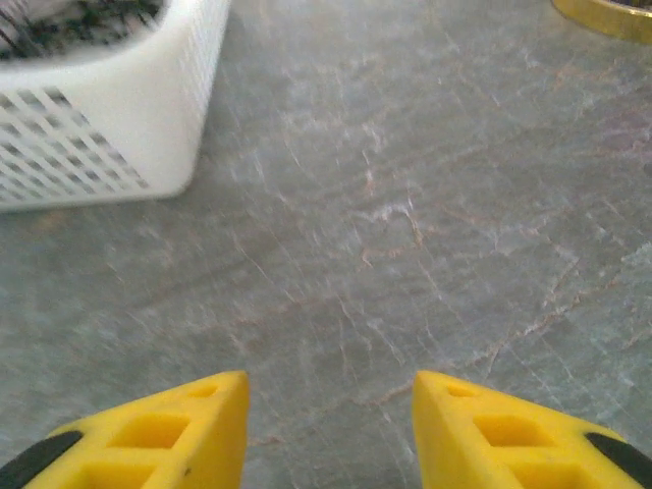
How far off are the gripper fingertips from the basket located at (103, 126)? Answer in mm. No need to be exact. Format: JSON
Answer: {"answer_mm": 151}
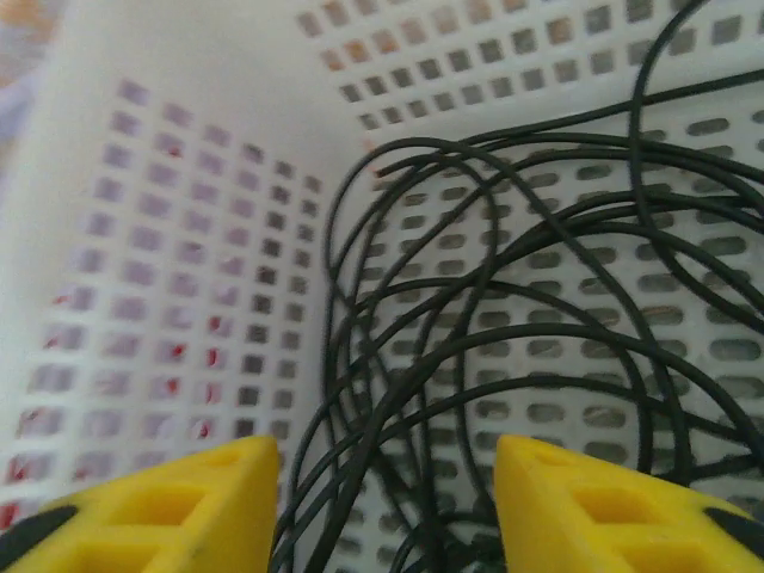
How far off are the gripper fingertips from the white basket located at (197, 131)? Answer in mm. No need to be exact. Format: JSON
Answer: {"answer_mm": 115}
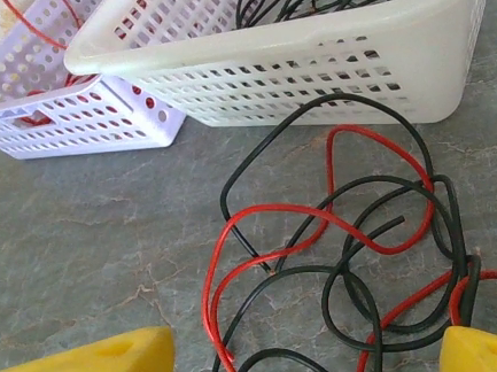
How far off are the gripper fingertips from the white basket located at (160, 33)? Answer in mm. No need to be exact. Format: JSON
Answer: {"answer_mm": 295}
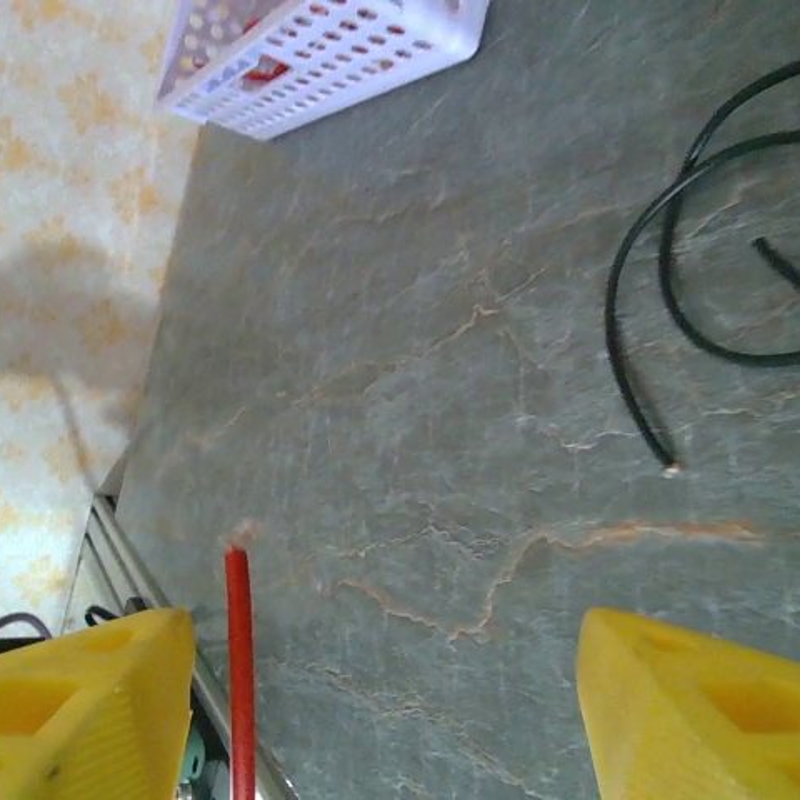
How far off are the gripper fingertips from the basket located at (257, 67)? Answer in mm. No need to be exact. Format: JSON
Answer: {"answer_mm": 322}
